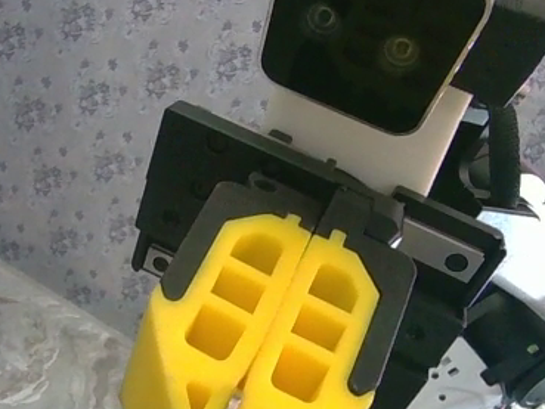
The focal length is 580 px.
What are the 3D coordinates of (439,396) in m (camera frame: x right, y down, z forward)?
(0.133, 0.154, 0.463)

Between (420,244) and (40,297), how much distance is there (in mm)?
629

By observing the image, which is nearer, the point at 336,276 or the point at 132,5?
the point at 336,276

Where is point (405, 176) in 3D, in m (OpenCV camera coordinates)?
(0.038, -0.008, 0.172)

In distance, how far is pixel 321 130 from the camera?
16.9 centimetres

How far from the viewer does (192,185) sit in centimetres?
16.8

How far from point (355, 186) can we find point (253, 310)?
51mm

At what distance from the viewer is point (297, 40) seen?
14.1 centimetres

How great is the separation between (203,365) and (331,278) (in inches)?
1.64

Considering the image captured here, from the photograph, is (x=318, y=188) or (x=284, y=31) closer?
(x=284, y=31)

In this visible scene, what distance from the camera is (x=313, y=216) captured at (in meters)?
0.153

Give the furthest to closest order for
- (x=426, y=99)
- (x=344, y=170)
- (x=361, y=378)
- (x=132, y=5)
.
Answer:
(x=132, y=5) → (x=344, y=170) → (x=426, y=99) → (x=361, y=378)

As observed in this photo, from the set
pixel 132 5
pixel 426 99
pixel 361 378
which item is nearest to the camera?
pixel 361 378

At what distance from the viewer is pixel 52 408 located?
569 millimetres

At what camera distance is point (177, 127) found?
6.33 inches

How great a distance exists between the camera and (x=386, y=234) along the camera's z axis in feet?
0.502

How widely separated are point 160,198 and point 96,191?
60.3cm

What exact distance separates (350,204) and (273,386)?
5.5cm

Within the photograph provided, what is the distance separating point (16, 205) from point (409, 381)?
691 millimetres

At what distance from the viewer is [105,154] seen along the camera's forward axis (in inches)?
28.57

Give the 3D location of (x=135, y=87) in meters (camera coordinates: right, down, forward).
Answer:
(-0.165, -0.139, 0.698)

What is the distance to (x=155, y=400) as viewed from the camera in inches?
4.41

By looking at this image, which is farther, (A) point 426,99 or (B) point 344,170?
(B) point 344,170
